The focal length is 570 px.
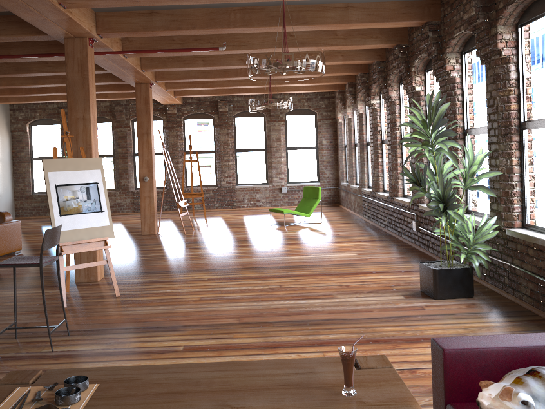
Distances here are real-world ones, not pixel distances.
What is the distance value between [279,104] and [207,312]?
16.5ft

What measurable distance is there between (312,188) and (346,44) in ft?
15.1

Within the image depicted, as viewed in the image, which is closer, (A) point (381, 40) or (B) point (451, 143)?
(B) point (451, 143)

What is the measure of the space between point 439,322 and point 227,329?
184 cm

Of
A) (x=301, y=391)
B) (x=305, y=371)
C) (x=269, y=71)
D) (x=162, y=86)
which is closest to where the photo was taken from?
(x=301, y=391)

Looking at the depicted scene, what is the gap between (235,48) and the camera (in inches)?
334

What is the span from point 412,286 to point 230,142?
1061 centimetres

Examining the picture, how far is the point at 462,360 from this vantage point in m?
2.65

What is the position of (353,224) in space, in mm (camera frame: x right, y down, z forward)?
(1698, 414, 12109)

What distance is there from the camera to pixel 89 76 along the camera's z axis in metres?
7.04

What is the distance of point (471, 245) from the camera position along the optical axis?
586cm

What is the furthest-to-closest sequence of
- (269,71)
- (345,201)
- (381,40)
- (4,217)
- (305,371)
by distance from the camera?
(345,201) > (4,217) > (381,40) > (269,71) > (305,371)

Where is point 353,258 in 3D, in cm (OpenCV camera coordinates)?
(116, 76, 821)

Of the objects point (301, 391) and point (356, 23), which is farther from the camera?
point (356, 23)

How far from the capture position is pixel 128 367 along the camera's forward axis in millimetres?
2668

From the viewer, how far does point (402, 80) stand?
902 cm

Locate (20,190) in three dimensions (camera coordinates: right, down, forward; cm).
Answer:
(-724, -39, 1620)

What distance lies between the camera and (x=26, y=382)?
253 cm

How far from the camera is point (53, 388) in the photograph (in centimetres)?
243

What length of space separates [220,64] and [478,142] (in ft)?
16.2

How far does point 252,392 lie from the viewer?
2.35 metres

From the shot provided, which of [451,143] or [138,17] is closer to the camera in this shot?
[451,143]

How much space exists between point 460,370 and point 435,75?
18.2 ft
